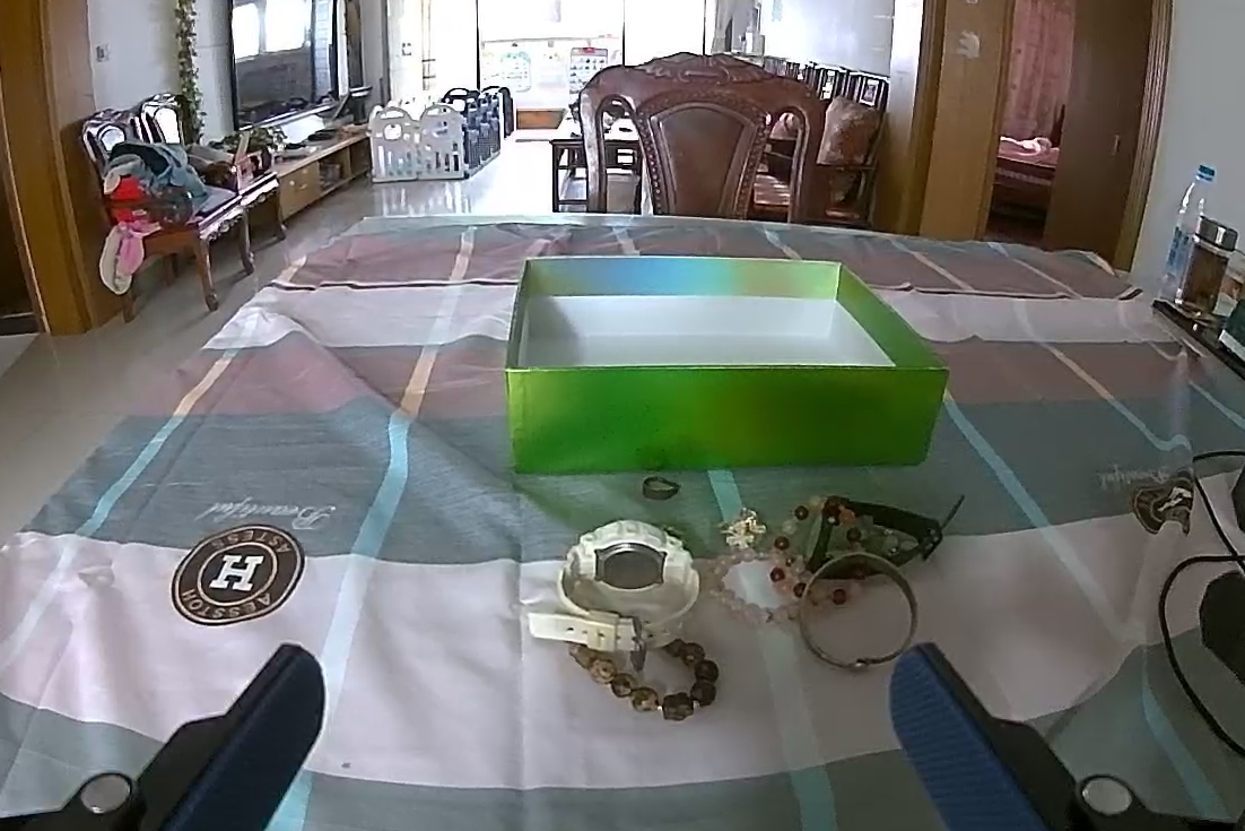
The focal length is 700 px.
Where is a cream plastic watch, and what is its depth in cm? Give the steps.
Location: (625, 578)
Endpoints: (588, 646), (663, 530)
Span in the image = √((663 − 588)² + (646 − 530)²) = 138 px
True span ≈ 6.4 cm
Distance = focal length × true span ÷ span in the image = 700 × 6.4 ÷ 138 = 32.5 cm
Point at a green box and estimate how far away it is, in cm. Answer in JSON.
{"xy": [656, 394], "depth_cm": 39.4}
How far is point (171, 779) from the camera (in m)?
0.067
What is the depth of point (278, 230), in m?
3.513
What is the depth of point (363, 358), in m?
0.560
